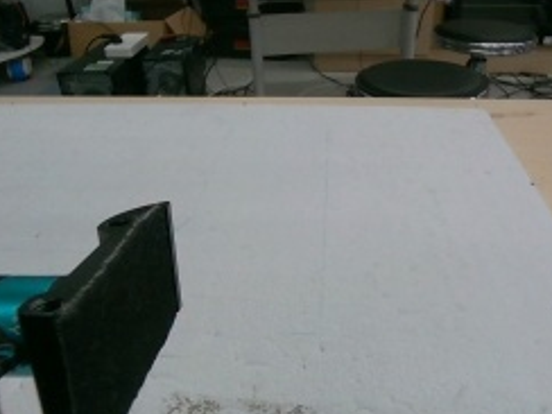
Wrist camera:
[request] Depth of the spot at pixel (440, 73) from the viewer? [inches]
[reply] The camera is 48.1 inches from the spot at pixel (440, 73).
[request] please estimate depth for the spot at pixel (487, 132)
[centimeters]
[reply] 34.5 centimeters, roughly.
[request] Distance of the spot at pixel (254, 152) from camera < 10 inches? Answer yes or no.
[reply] No
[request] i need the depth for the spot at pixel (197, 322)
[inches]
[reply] I'd estimate 7.9 inches.
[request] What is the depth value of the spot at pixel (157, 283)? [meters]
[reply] Maybe 0.094 meters.
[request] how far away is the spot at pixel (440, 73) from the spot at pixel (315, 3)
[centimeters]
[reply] It comes to 150.9 centimeters.
